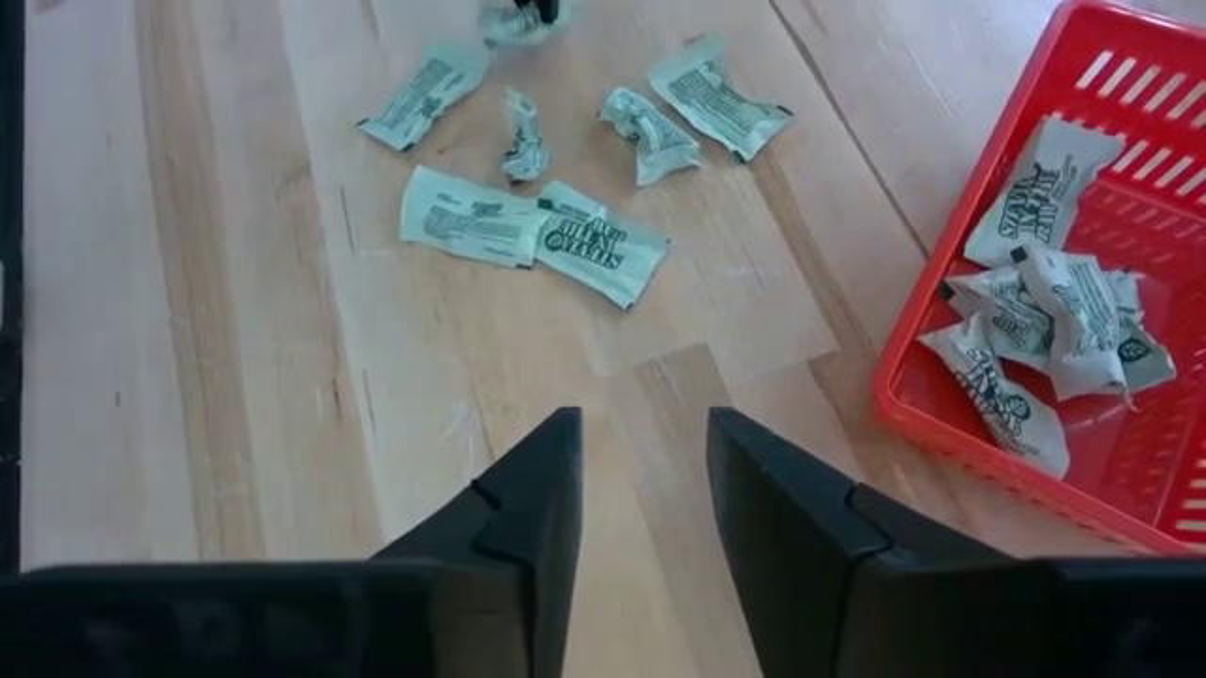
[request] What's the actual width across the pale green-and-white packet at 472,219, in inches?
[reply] 1.2 in
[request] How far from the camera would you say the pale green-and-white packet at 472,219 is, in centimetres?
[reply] 25.2 cm
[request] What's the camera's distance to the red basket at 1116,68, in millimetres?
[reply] 197 mm
